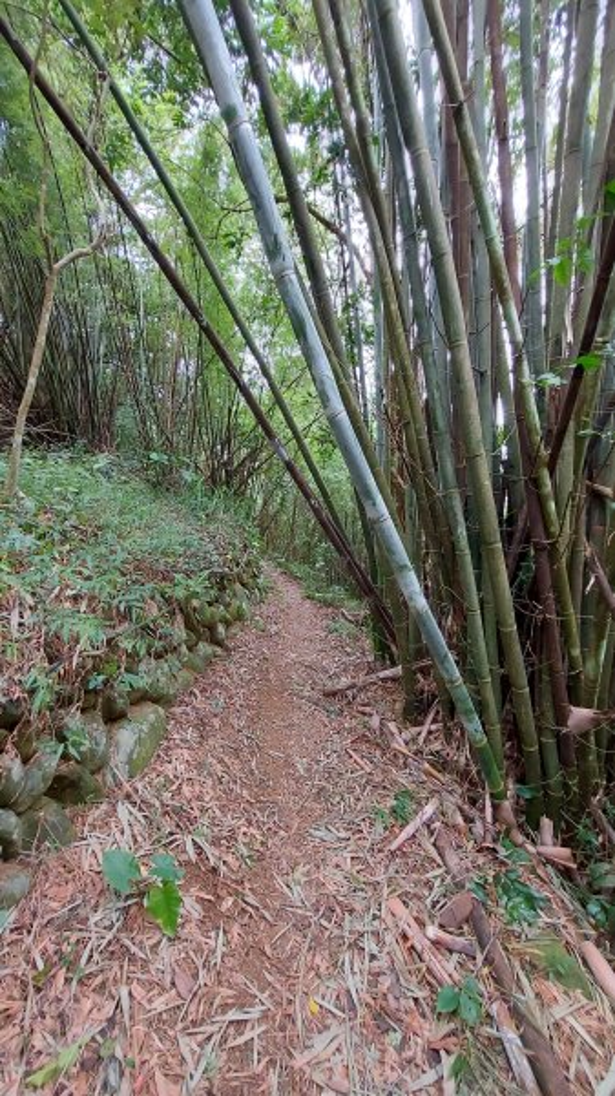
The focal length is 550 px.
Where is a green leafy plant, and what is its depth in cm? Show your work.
Location: (146, 885)
Endpoints: (106, 850), (179, 912)
Apparent size = √((179 − 106)² + (912 − 850)²) = 96 px
Physical size ≈ 31.3 cm
Depth = focal length × physical size ÷ apparent size = 550 × 31.3 ÷ 96 = 179.3 cm
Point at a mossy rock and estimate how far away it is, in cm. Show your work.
Location: (135, 740)
Endpoints: (112, 782), (154, 704)
Apparent size = √((154 − 112)² + (782 − 704)²) = 89 px
Physical size ≈ 37.1 cm
Depth = focal length × physical size ÷ apparent size = 550 × 37.1 ÷ 89 = 229.3 cm
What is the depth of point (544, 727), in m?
2.383
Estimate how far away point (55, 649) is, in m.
2.026
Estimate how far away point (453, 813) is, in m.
2.358
